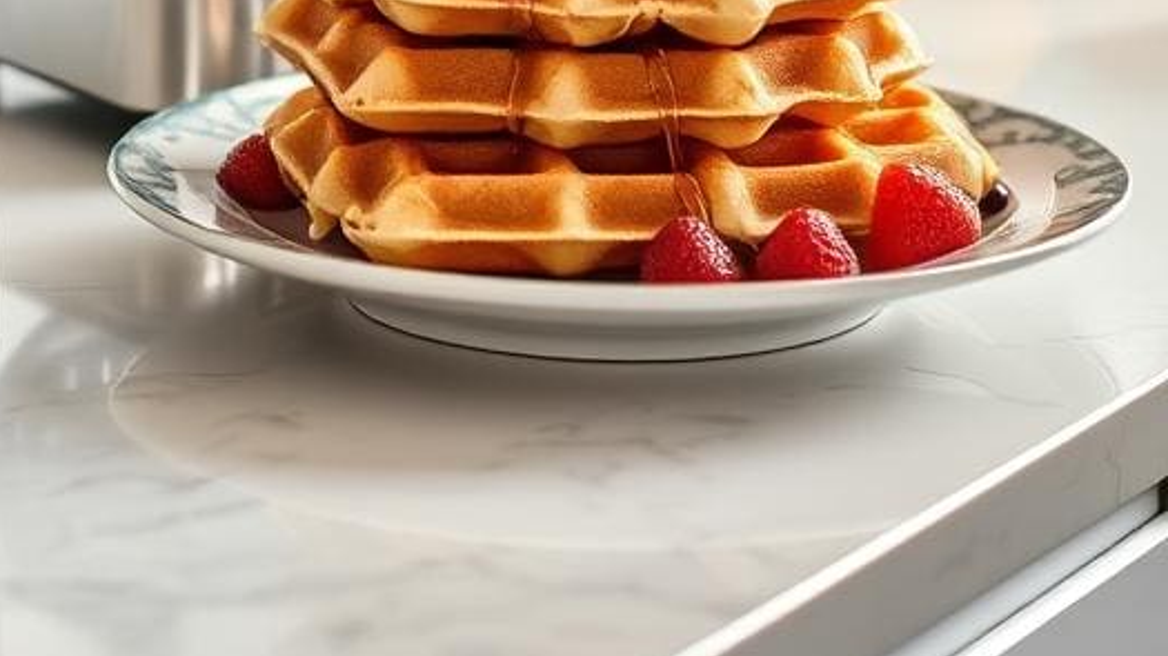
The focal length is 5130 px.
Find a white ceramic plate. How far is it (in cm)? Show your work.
Position in the image: (606, 310)
Opposite edges: (107, 176), (1095, 230)
Size in the image = sqrt((1095 - 107)^2 + (230 - 176)^2) = 989 px
Physical size: about 25.4 cm
Depth = focal length * physical size / size in the image = 5130 * 25.4 / 989 = 131.8 cm
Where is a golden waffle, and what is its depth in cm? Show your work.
Position in the image: (599, 185)
Opposite edges: (305, 199), (993, 165)
Size in the image = sqrt((993 - 305)^2 + (199 - 165)^2) = 689 px
Physical size: about 17.3 cm
Depth = focal length * physical size / size in the image = 5130 * 17.3 / 689 = 128.8 cm
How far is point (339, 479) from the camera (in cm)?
124.3
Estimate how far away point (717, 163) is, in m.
1.29
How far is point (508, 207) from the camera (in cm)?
127.8
